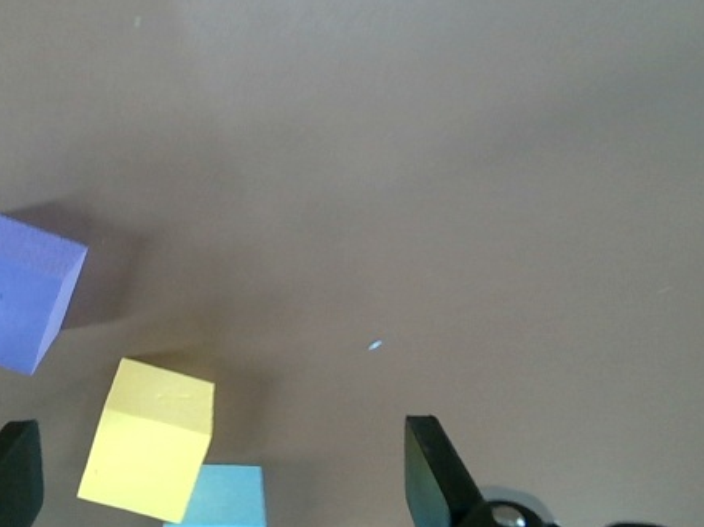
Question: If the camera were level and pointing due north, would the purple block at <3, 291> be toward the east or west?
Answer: west

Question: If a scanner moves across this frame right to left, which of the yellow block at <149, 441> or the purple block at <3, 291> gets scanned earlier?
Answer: the yellow block

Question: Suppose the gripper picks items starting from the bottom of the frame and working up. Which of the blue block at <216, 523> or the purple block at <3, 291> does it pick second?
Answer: the purple block

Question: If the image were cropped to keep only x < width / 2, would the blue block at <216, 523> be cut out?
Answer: no

